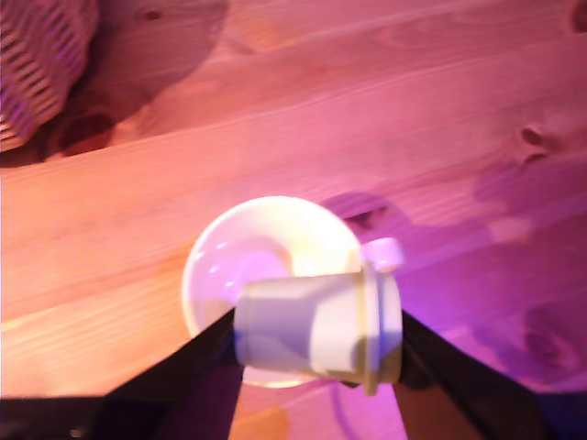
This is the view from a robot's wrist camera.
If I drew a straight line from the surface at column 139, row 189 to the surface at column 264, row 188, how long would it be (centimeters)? I'd say 8.1cm.
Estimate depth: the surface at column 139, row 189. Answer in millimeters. Its depth is about 271mm.
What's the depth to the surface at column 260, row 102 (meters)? 0.299m, roughly.
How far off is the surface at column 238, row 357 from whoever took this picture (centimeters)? That's 11.5cm.
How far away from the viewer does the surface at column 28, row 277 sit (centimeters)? It's about 24.9cm away.
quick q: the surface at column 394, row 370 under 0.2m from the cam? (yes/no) Yes.
